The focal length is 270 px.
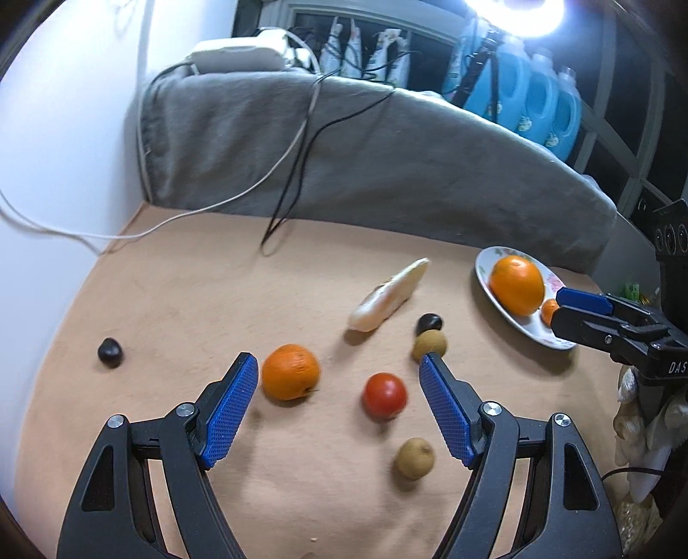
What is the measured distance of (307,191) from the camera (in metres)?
0.315

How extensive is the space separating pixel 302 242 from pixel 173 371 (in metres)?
0.197

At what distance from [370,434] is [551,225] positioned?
1.399 ft

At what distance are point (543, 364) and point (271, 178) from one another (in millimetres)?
391

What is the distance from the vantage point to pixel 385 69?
0.553m

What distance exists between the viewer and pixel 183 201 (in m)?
0.308

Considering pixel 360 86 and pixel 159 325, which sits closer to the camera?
pixel 159 325

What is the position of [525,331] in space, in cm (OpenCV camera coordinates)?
(18.7, 4.5, 21.6)

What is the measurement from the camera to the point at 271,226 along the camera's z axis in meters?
0.316

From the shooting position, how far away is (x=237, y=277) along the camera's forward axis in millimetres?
245

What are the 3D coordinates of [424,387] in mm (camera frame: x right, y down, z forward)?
(39, 46, 110)

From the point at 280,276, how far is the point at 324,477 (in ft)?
0.608

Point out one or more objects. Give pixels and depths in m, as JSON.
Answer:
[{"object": "red tomato", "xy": [384, 396], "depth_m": 0.161}, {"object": "bench", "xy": [151, 310], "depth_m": 0.196}]

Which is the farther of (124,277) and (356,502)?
(124,277)

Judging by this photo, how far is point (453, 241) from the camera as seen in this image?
0.366 m

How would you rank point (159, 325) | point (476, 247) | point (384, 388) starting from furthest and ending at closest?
point (476, 247), point (159, 325), point (384, 388)

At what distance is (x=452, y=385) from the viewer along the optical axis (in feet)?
0.287

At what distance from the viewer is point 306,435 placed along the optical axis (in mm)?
153
